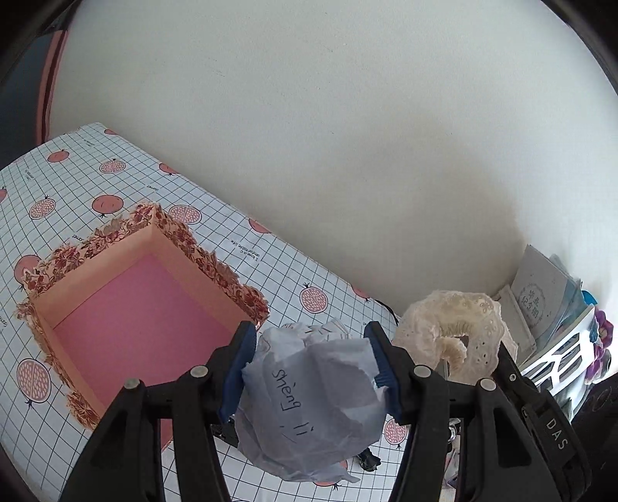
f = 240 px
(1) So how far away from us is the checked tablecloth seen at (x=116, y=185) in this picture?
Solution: Depth: 37.1cm.
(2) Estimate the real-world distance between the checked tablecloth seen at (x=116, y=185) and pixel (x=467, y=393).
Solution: About 61.0cm, straight-line.
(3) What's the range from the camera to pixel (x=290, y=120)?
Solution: That's 44.0cm.
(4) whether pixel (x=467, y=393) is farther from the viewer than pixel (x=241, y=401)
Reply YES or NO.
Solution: NO
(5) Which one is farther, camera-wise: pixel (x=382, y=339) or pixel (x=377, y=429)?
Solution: My answer is pixel (x=382, y=339).
